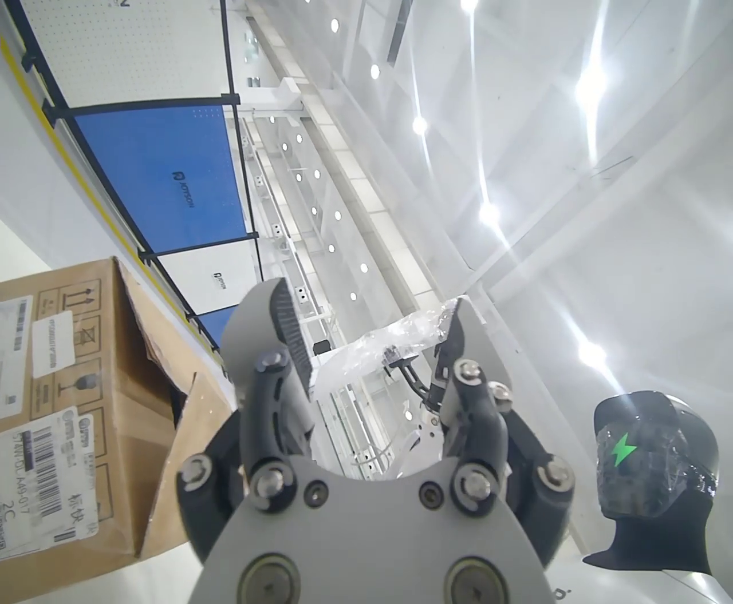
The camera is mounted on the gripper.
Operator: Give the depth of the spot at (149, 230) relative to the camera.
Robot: Depth: 2.44 m.
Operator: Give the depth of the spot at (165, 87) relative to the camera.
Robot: Depth: 1.63 m.
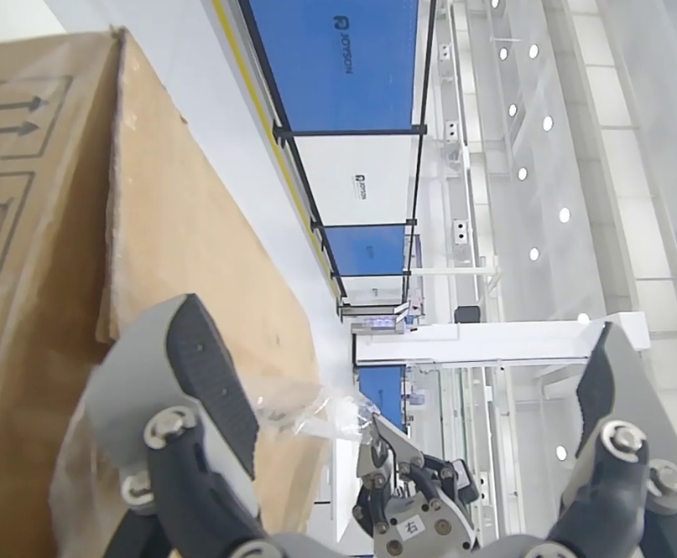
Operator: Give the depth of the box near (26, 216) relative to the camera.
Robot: Depth: 0.13 m.
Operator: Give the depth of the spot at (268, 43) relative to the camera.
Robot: Depth: 2.50 m.
